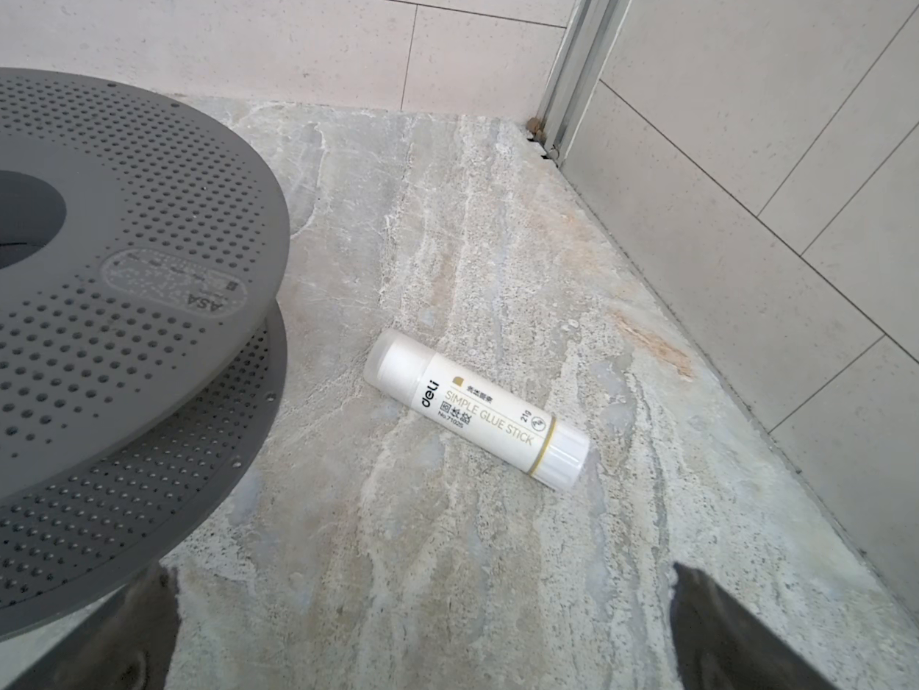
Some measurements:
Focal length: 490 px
Query: How long is the small white glue stick in actual size? Reply in plain English.
Result: At its longest, the small white glue stick measures roughly 9.6 cm.
